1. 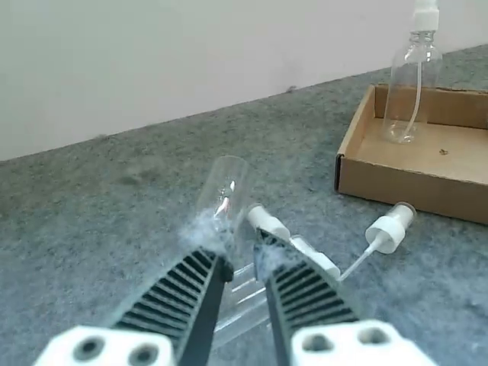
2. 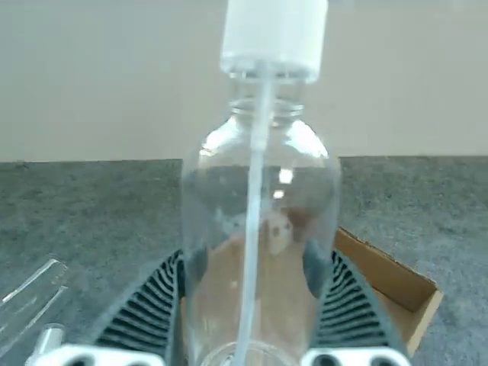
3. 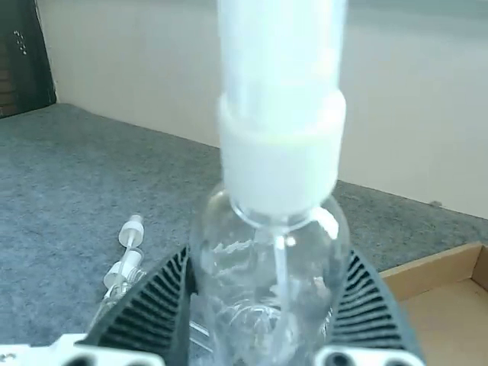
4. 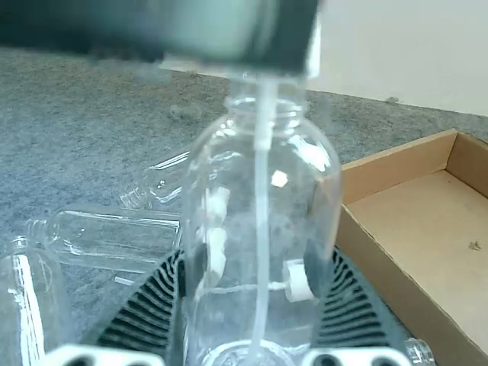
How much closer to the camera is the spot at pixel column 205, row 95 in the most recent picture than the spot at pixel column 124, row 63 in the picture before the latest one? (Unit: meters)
0.171
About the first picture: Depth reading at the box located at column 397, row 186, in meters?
0.281
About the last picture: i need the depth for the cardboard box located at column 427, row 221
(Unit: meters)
0.277
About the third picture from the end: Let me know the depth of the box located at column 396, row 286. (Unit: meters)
0.282
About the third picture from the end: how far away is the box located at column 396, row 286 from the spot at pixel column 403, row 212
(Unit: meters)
0.116
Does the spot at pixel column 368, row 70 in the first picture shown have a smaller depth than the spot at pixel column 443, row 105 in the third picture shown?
No.
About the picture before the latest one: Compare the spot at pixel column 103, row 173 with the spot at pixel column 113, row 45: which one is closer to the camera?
spot at pixel column 103, row 173
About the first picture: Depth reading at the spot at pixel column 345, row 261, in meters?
0.254
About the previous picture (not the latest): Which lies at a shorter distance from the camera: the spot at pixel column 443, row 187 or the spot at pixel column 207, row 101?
spot at pixel column 443, row 187
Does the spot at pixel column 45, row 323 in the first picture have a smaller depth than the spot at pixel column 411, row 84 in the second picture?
Yes.
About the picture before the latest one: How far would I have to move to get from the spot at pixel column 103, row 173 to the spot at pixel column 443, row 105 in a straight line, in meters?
0.424
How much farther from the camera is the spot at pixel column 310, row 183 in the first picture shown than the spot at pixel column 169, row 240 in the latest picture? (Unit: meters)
0.068
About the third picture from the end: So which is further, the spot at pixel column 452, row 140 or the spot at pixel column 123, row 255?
spot at pixel column 452, row 140
